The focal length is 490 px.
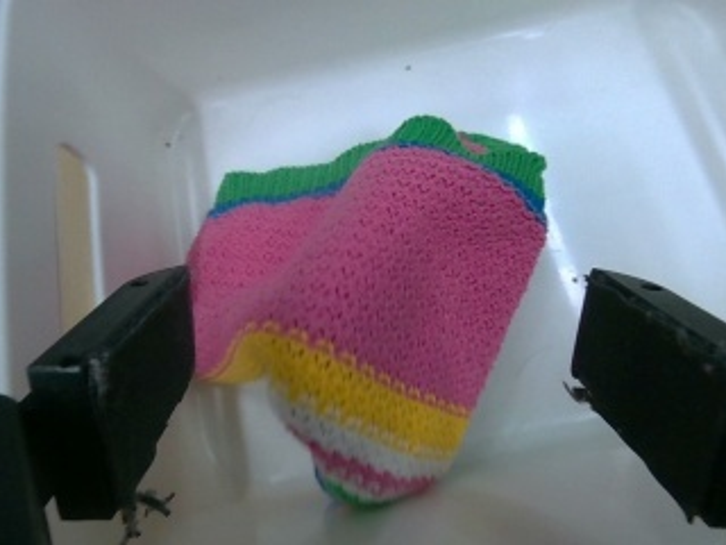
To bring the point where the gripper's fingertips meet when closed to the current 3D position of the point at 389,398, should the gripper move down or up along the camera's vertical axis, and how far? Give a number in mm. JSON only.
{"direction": "down", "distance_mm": 27}

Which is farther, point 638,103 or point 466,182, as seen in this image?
point 638,103

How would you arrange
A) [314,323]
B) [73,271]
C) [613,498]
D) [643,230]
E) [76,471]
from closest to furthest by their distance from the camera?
[76,471] → [314,323] → [73,271] → [613,498] → [643,230]

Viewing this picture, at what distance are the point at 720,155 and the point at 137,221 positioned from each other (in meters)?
0.239

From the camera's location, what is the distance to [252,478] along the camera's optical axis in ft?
0.622

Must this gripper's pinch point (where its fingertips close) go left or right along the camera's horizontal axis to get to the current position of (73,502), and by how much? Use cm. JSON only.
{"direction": "left", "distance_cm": 4.3}

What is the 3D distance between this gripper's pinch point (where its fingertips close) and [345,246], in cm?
2.9

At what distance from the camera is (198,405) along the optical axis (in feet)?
0.644

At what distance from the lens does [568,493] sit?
0.185 metres

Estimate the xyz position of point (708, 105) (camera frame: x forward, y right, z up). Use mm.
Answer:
(217, 147, 71)

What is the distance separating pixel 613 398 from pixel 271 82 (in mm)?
201

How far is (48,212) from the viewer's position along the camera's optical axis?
0.453 feet

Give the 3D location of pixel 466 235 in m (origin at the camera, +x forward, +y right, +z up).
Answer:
(0.160, 0.033, 0.012)

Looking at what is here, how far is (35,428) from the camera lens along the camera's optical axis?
2.48 inches

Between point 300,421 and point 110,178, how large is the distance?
0.389 ft

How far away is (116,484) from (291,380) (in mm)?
55

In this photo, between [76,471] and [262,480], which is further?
[262,480]

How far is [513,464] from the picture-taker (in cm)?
18.8

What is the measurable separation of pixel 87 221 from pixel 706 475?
172 mm

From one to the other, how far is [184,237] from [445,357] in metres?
0.129

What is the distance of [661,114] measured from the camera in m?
0.218

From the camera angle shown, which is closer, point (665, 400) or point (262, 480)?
point (665, 400)

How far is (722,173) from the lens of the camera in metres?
0.210

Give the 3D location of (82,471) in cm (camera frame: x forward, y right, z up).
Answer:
(6.6, -3.9, -2.7)

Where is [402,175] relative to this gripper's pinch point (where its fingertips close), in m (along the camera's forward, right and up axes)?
(0.040, 0.010, 0.036)

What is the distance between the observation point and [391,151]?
0.160 m

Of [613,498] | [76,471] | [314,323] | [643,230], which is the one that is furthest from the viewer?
[643,230]
